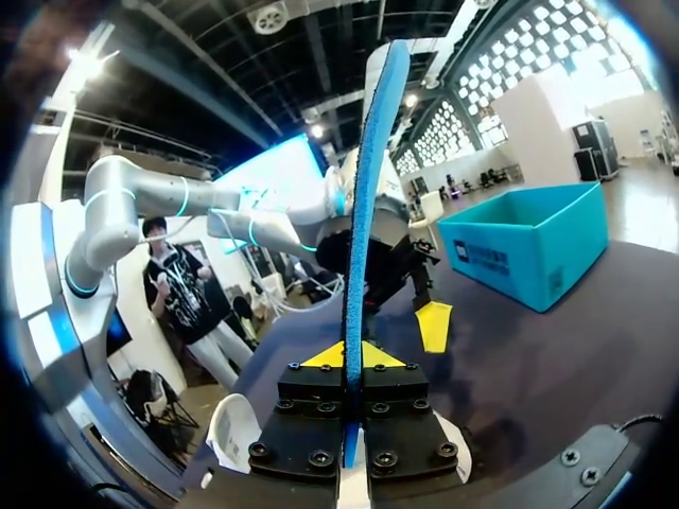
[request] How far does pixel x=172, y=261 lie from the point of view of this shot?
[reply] 1.236 m, roughly.
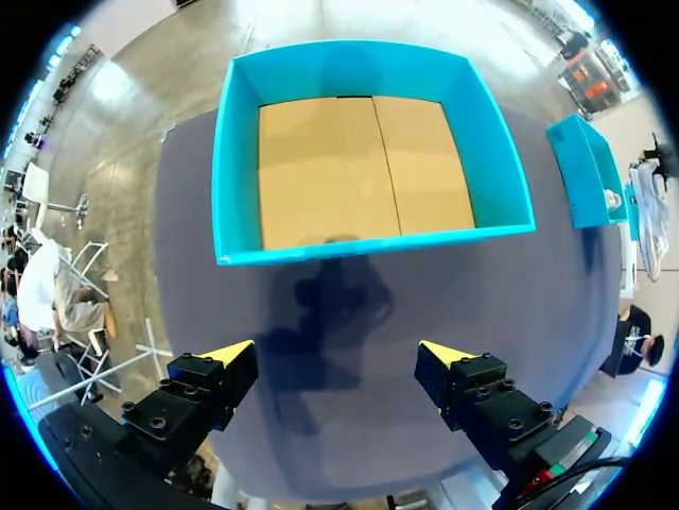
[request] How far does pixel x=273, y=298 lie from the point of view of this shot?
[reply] 0.335 m, roughly.
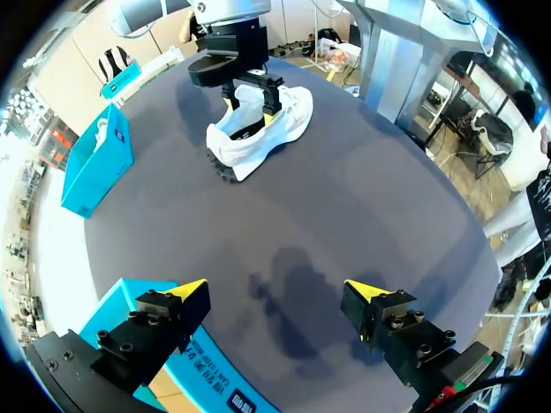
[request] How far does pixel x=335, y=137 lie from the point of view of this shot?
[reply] 0.392 m, roughly.
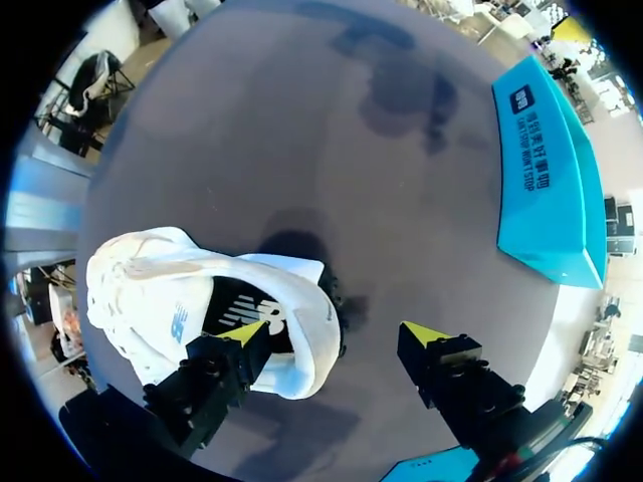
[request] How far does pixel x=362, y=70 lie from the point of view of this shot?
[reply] 0.210 m, roughly.
